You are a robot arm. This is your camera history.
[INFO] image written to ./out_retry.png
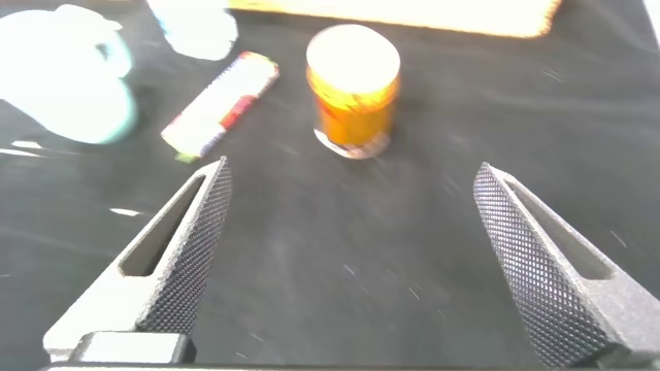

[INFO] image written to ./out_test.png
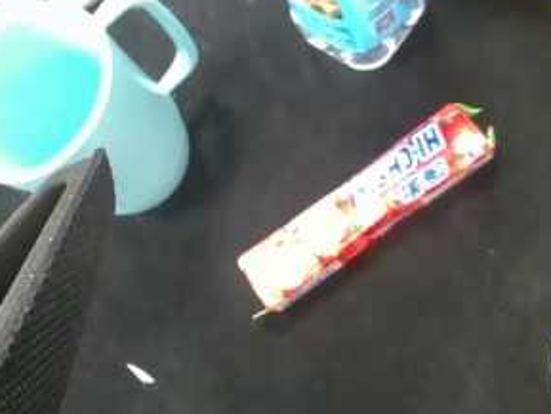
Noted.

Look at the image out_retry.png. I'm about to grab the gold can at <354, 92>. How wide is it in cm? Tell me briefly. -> The gold can at <354, 92>: about 6.5 cm.
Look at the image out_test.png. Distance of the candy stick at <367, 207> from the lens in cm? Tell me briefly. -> The candy stick at <367, 207> sits about 28.4 cm away.
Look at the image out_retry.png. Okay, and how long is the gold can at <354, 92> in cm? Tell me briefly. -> About 11.0 cm.
